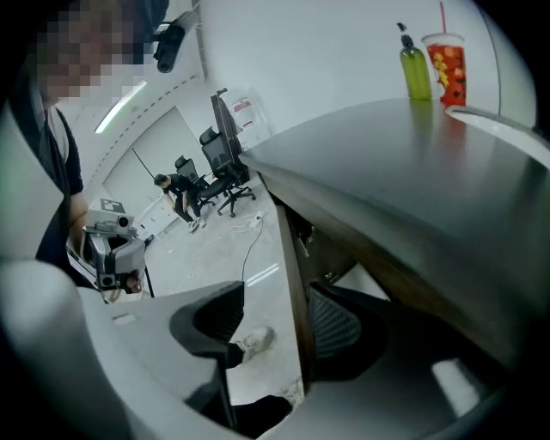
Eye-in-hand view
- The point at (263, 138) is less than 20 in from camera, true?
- No
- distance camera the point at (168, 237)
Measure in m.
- Approx. 2.215 m
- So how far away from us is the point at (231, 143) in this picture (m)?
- Approx. 1.933 m
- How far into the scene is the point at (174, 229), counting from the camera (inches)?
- Approx. 95.4 in
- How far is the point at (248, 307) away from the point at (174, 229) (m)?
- Approx. 2.707 m
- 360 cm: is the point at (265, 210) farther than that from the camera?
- No
